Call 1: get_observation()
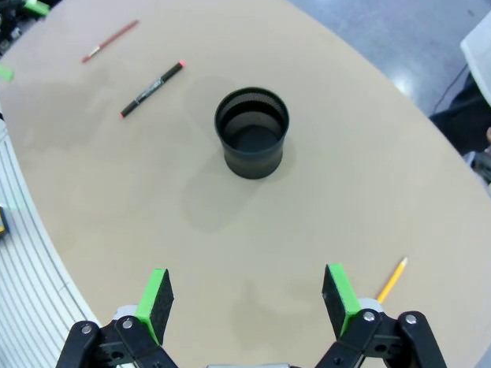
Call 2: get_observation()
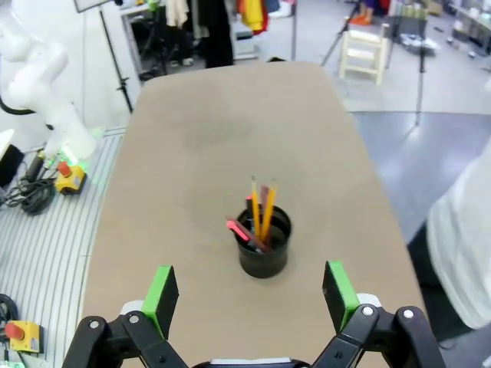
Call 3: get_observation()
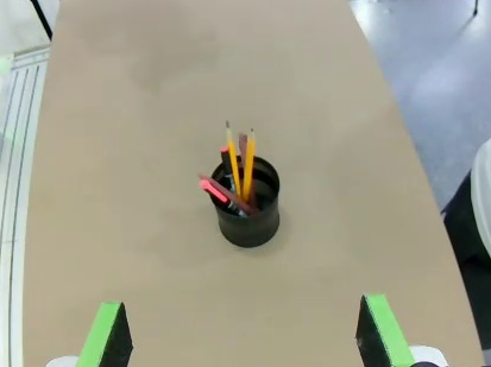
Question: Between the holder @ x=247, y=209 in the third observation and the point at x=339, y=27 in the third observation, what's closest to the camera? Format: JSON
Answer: {"value": "holder @ x=247, y=209 in the third observation"}

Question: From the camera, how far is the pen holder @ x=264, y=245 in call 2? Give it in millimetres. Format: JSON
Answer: {"value_mm": 413}

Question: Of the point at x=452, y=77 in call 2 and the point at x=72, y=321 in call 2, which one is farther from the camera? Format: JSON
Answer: {"value": "point at x=452, y=77 in call 2"}

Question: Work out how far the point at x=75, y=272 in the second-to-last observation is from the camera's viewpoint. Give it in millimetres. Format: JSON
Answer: {"value_mm": 606}

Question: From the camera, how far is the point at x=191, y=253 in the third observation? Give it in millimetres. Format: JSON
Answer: {"value_mm": 564}

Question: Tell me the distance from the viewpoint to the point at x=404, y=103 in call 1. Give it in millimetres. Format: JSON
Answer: {"value_mm": 413}

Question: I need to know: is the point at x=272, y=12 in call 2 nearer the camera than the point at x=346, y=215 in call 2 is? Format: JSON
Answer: {"value": false}

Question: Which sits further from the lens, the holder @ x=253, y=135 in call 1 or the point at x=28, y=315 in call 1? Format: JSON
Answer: {"value": "point at x=28, y=315 in call 1"}

